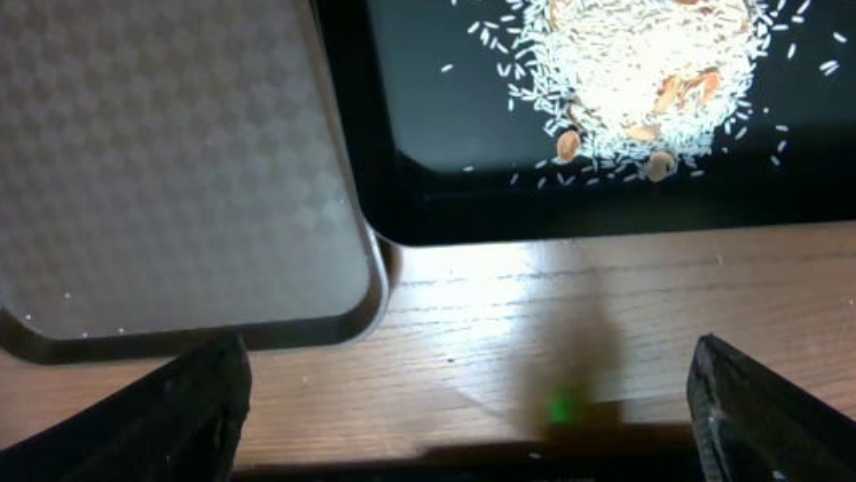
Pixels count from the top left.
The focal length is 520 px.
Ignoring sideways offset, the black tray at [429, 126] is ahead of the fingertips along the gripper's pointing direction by 18.4 cm.
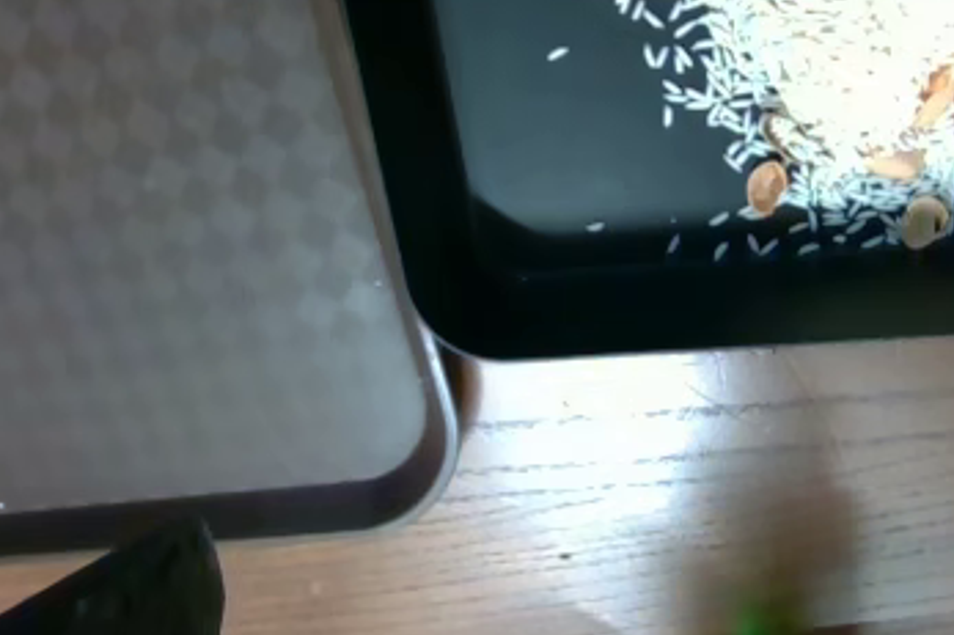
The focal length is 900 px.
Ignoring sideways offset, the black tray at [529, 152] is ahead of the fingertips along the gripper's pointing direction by 18.4 cm.
